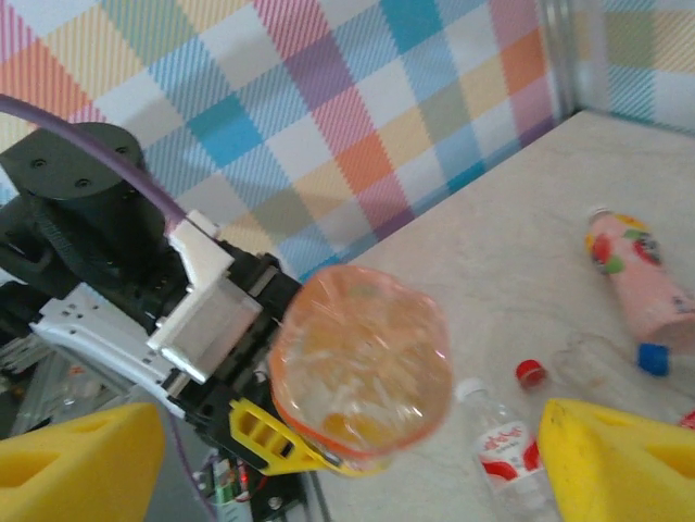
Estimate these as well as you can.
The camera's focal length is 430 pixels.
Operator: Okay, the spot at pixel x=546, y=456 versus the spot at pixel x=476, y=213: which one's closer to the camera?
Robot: spot at pixel x=546, y=456
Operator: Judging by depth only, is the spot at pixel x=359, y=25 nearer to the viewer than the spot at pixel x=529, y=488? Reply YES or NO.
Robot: NO.
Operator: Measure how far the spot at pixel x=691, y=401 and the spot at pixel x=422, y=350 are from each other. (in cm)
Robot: 39.9
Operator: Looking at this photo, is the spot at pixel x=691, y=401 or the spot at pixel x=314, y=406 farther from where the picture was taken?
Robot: spot at pixel x=691, y=401
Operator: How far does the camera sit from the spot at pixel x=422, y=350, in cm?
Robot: 13.5
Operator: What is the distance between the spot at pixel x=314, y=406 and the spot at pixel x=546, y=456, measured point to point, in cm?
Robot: 6.5
